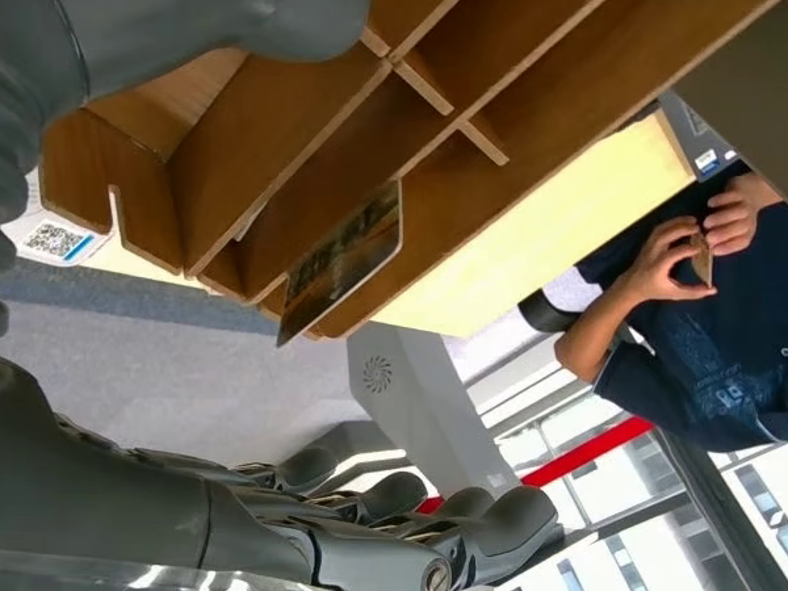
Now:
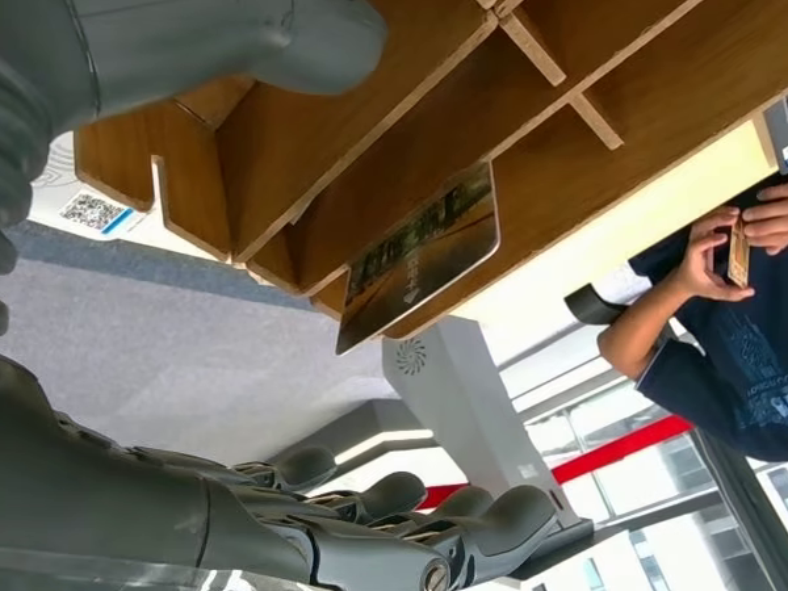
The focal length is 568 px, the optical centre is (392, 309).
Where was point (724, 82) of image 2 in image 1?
[582, 107]
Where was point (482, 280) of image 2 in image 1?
[404, 281]
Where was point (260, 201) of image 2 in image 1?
[207, 221]
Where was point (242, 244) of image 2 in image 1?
[192, 259]
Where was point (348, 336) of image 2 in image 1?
[285, 334]
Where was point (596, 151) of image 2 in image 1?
[489, 169]
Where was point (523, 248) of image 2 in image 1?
[434, 252]
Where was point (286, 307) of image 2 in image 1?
[252, 333]
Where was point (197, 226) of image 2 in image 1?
[152, 245]
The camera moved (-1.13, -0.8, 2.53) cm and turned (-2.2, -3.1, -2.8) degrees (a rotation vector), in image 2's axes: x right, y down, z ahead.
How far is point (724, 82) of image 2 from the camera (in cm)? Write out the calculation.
In image 1: (582, 107)
Lens distortion: small
With the camera's turn undone = (582, 107) rotated by (2.2, 3.1, 2.8) degrees = (631, 88)
Disparity in x = 631 - 724 = -93 px
Pixels from centre = 631 - 392 = 239 px
Depth = (focal length * move right - pixels from centre * move ahead) / disparity = (568 * (-1.13) - 239 * 2.53) / (-93) = (-641.84 - 604.67) / (-93) = -1246.51 / (-93) = 13.4 cm
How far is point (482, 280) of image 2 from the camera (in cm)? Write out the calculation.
In image 1: (404, 281)
Lens distortion: small
With the camera's turn undone = (404, 281) rotated by (2.2, 3.1, 2.8) degrees = (437, 260)
Disparity in x = 437 - 482 = -45 px
Pixels from centre = 437 - 392 = 45 px
Depth = (focal length * move right - pixels from centre * move ahead) / disparity = (568 * (-1.13) - 45 * 2.53) / (-45) = (-641.84 - 113.85) / (-45) = -755.69 / (-45) = 16.8 cm
